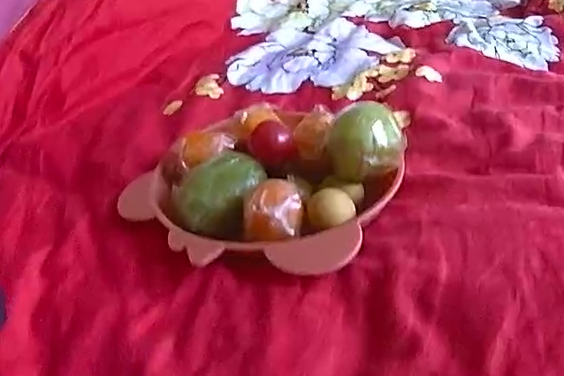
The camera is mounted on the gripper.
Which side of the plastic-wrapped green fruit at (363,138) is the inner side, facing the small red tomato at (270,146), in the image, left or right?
left
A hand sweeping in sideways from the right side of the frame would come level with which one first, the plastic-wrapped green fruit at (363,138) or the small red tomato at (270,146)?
the plastic-wrapped green fruit
